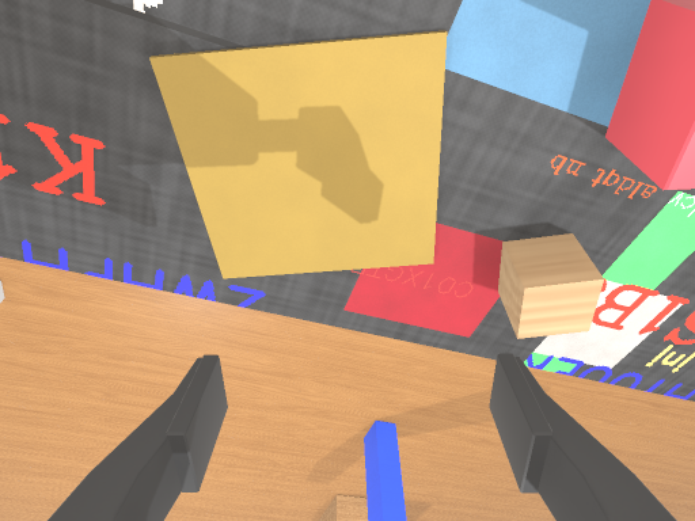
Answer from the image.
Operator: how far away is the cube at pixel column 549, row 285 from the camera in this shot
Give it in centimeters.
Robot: about 18.6 centimeters
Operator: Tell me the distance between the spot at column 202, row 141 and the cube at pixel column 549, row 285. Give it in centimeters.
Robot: about 14.9 centimeters
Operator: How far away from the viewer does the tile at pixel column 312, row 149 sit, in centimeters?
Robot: about 17.7 centimeters
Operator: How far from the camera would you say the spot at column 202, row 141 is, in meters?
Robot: about 0.174 meters
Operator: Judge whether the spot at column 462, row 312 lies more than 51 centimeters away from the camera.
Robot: no
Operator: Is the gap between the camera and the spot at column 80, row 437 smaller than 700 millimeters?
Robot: no
